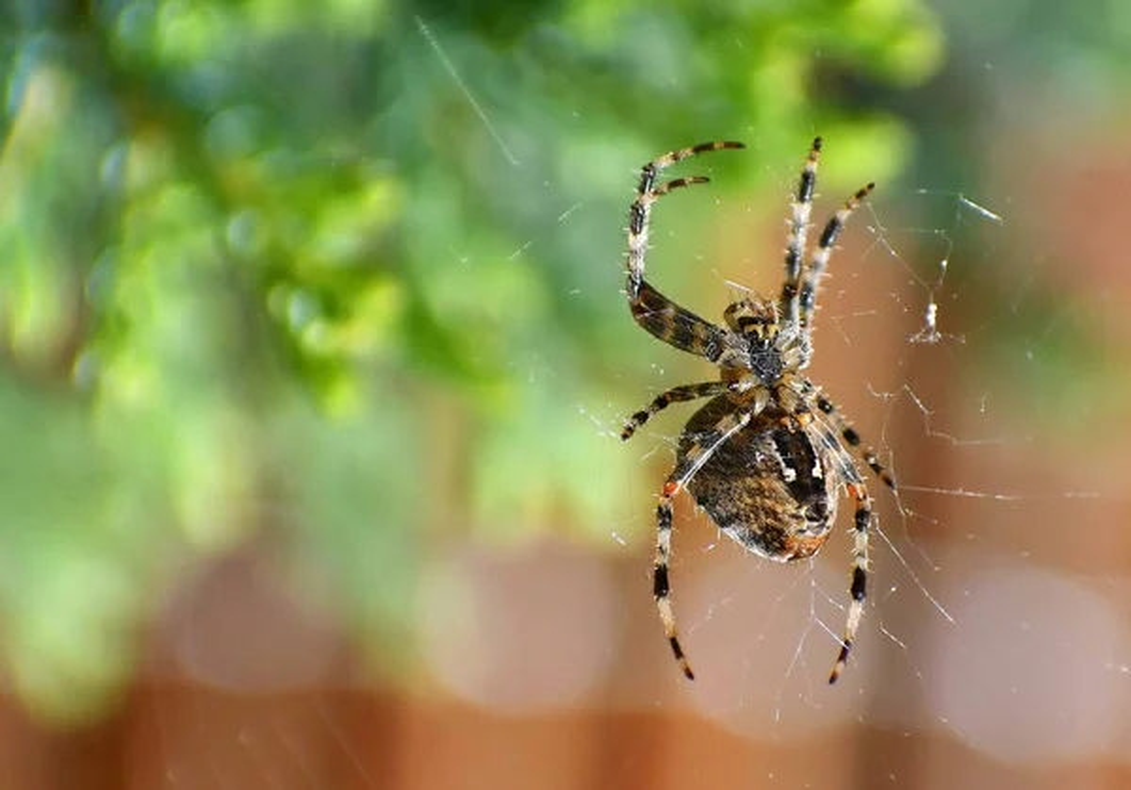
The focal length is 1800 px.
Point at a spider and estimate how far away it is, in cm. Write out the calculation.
Location: (756, 406)
Edges: (711, 146), (832, 681)
Span in the image = √((832 − 711)² + (681 − 146)²) = 549 px
Real span ≈ 3.7 cm
Distance from the camera = focal length × real span / span in the image = 1800 × 3.7 / 549 = 12.1 cm
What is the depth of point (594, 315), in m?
0.13
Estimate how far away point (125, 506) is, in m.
0.13
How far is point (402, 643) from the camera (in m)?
0.14
